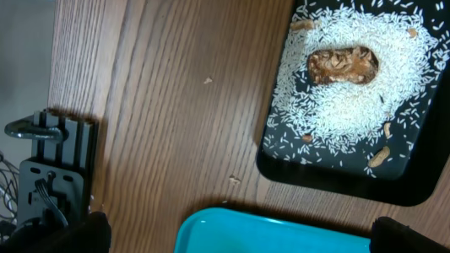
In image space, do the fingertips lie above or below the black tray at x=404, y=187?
In the shot, the fingertips are below the black tray at x=404, y=187.
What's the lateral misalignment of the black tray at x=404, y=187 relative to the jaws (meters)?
About 0.184 m right, I think.
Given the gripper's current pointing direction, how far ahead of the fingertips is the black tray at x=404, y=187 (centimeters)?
Looks like 17.7 cm.
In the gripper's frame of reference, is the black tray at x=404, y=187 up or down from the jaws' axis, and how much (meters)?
It's 0.120 m down.
